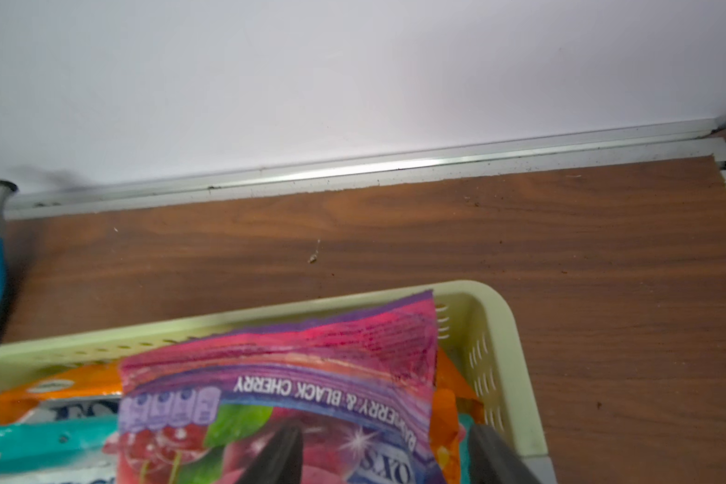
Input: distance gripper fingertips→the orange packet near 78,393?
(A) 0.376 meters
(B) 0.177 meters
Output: (B) 0.177 meters
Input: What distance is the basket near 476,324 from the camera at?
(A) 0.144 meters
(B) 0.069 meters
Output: (A) 0.144 meters
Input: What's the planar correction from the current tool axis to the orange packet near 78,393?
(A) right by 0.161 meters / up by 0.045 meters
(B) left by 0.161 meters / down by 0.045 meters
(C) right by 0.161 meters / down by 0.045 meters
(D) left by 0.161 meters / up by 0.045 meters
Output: (B) left by 0.161 meters / down by 0.045 meters
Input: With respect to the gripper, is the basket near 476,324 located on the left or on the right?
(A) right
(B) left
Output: (A) right
